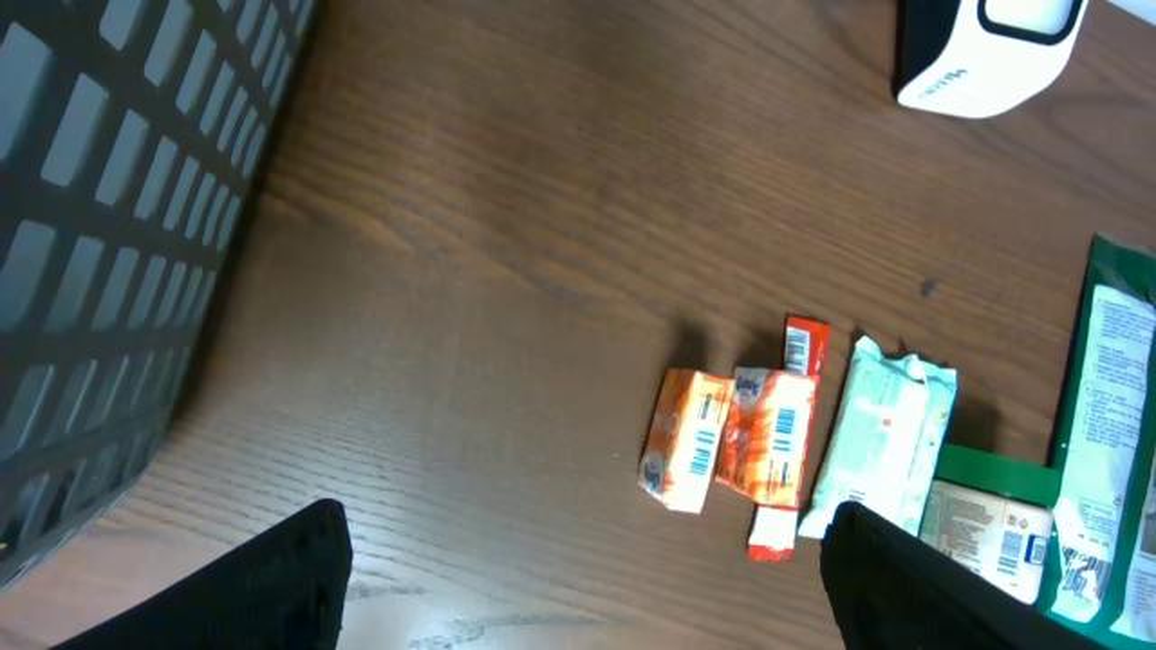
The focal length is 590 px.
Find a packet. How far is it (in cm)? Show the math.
Position in the image: (680, 452)
Endpoints: (666, 504), (700, 373)
Span in pixels = sqrt((700 - 666)^2 + (504 - 373)^2) = 135 px
Physical span ≈ 7.2 cm
Distance = focal length * physical span / span in pixels = 590 * 7.2 / 135 = 31.5 cm
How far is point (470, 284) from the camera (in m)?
0.341
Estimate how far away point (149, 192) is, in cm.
18.5
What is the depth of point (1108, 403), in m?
0.423
